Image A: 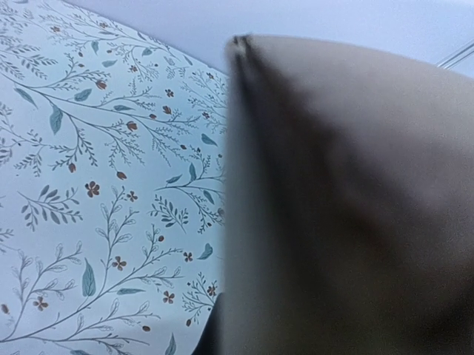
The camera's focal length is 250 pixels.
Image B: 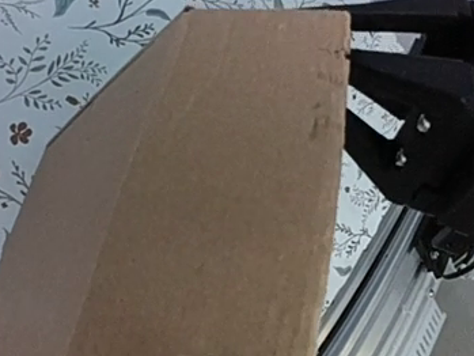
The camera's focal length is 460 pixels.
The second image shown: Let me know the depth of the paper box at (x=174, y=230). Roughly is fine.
0.13 meters
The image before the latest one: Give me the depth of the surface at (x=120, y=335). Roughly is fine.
0.18 meters
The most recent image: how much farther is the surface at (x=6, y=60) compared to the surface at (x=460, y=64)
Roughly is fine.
0.15 meters
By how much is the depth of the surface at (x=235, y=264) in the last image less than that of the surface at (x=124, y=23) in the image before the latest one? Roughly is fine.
0.26 meters
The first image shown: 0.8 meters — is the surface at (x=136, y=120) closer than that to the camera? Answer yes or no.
Yes
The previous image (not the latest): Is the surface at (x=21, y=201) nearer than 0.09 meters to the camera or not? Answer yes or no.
No
